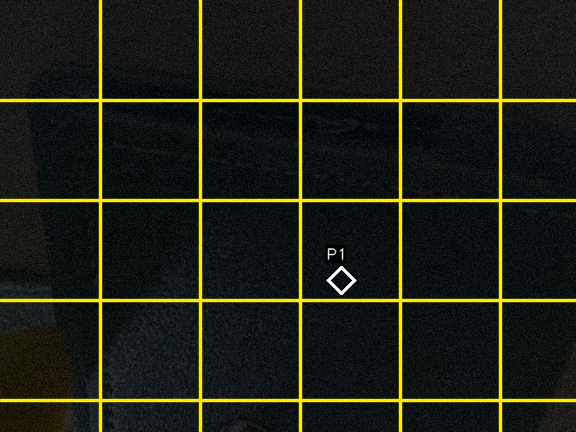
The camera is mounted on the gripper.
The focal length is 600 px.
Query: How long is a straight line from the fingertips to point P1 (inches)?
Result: Estimated at 0.9in.
